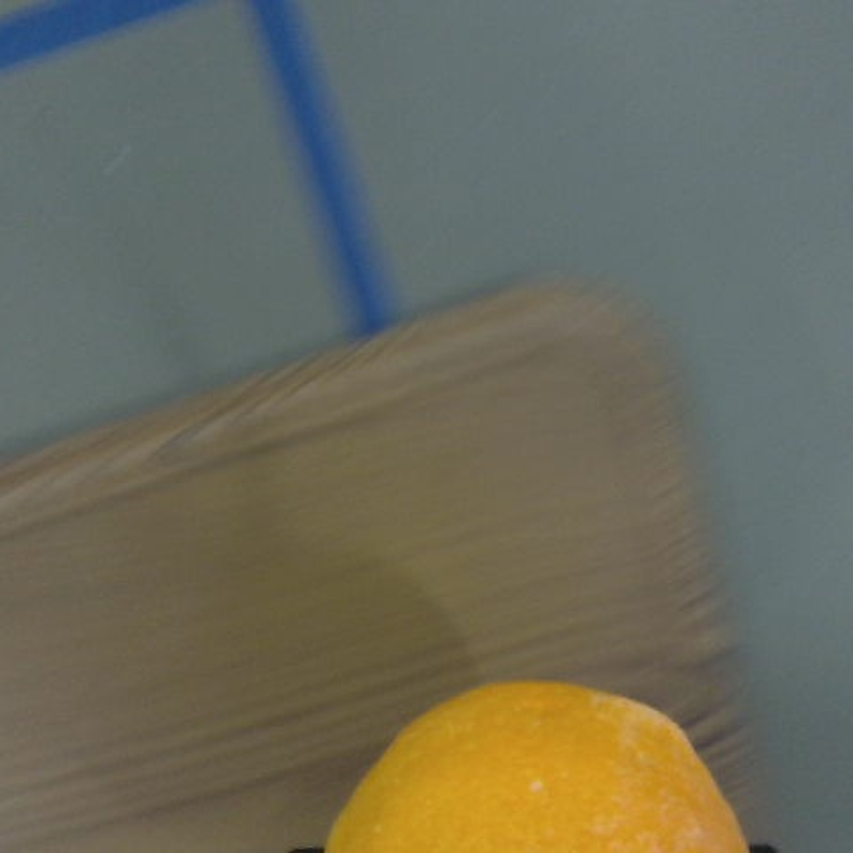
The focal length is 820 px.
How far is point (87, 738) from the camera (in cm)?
18.6
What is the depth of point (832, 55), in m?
0.200
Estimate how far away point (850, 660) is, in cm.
21.5
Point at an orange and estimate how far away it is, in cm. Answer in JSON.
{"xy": [539, 773], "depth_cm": 13.1}
